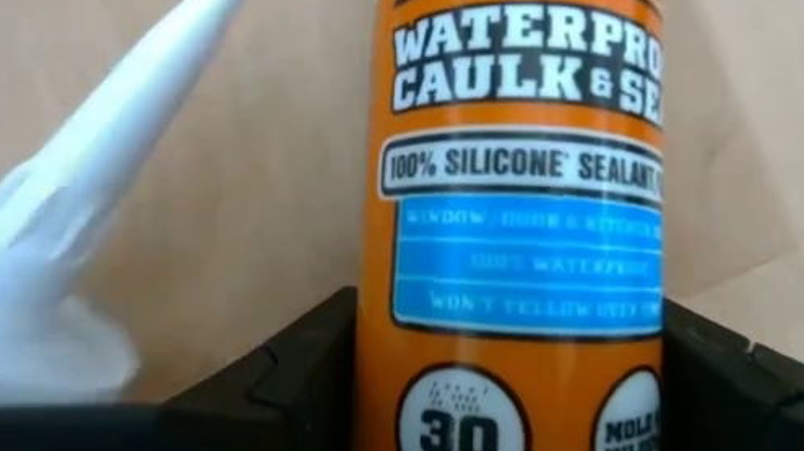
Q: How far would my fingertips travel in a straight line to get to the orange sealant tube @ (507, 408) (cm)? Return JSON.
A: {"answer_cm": 4.4}
